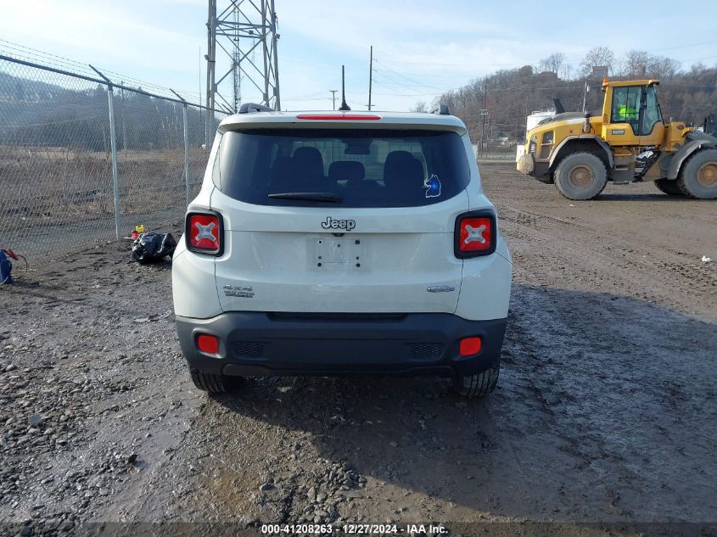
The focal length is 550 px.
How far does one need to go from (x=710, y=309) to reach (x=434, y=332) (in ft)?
14.6

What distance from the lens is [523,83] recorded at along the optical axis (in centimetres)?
6969

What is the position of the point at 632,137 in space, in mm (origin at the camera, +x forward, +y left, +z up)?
(15984, -8019, 3848)

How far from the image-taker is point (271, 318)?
2.98 metres

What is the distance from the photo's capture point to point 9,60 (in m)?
5.85

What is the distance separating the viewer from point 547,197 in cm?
1828

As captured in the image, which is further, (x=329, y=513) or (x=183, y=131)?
(x=183, y=131)

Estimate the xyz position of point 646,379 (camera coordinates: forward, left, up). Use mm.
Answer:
(4066, -2141, -827)

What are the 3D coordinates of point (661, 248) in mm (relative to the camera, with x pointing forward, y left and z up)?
(9344, -5181, 334)

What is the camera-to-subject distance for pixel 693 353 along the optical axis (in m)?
4.59

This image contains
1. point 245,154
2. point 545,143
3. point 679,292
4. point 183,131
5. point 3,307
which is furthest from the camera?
point 545,143

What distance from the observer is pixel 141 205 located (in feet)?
39.9

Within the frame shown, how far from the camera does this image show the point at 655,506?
8.58 feet

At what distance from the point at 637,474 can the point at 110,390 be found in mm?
3344

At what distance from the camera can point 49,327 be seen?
5004mm

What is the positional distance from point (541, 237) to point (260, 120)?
8.57 m

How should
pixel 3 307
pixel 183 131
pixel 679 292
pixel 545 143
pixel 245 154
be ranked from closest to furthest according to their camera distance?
pixel 245 154
pixel 3 307
pixel 679 292
pixel 183 131
pixel 545 143

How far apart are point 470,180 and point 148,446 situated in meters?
2.38

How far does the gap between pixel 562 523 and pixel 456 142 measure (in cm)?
204

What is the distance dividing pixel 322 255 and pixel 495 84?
76560mm

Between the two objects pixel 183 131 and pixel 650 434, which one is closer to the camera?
pixel 650 434

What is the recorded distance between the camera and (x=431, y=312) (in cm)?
299

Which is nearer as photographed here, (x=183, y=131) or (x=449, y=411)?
(x=449, y=411)
